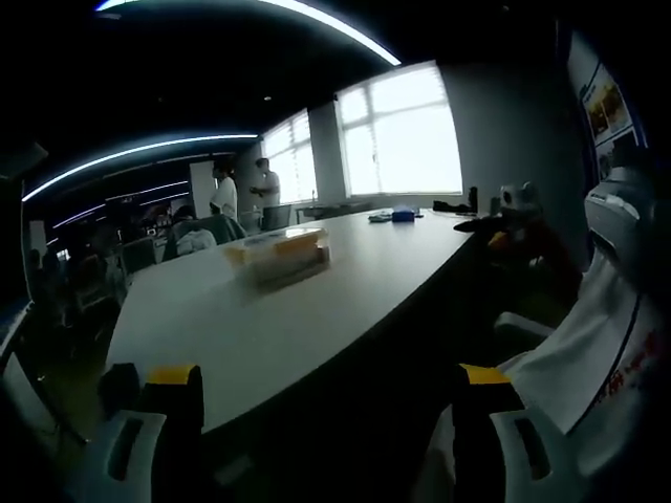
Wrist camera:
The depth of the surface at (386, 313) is 31.2 cm.
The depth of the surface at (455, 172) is 212.9 cm.
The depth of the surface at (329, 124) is 315.8 cm.
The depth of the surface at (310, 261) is 55.2 cm.
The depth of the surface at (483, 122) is 159.9 cm.
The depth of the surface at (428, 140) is 222.0 cm.
